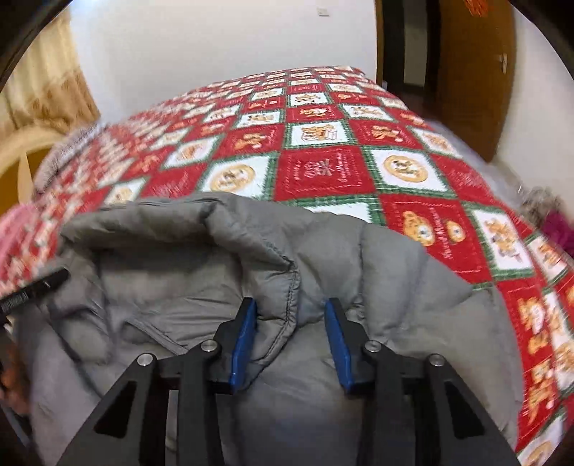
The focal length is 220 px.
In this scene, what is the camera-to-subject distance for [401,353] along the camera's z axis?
0.086m

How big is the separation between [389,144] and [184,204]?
0.825 ft

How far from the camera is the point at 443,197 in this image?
0.180 meters

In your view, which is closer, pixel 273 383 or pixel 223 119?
pixel 273 383

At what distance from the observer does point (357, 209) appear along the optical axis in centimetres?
18.0

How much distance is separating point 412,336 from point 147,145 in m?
0.538

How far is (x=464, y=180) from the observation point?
19.7cm

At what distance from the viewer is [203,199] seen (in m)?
0.117

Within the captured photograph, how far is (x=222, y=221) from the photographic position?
0.111 meters

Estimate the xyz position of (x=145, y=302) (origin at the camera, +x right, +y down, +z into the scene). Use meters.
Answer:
(-0.094, 0.037, 0.119)

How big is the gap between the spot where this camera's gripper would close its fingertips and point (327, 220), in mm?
57

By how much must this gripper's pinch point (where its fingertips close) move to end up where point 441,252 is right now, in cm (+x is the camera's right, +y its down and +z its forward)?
(11.9, -3.1, 1.5)

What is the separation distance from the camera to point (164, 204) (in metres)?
0.112

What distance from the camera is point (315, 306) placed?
0.358 feet

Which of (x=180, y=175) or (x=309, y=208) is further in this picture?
(x=180, y=175)

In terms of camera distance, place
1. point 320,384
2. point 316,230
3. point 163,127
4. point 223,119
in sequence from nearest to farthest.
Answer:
point 320,384 → point 316,230 → point 223,119 → point 163,127

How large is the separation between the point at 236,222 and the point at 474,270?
180 mm

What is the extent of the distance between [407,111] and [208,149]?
384 millimetres

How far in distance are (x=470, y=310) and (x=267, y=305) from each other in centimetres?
11.5

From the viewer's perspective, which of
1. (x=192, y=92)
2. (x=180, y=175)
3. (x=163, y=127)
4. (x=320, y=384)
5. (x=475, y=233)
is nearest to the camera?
(x=320, y=384)

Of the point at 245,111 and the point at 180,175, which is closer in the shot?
the point at 180,175

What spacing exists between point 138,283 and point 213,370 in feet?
0.330

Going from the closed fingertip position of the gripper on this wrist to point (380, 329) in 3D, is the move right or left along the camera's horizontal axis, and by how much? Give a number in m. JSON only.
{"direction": "right", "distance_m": 0.043}

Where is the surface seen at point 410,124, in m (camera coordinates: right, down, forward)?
(0.203, -0.203, 0.289)

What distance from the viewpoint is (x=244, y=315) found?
0.305 feet

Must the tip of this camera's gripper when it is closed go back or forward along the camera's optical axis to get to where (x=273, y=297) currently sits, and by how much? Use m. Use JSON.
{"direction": "back", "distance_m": 0.023}

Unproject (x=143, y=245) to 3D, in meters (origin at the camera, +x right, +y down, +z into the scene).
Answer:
(-0.098, -0.001, 0.125)
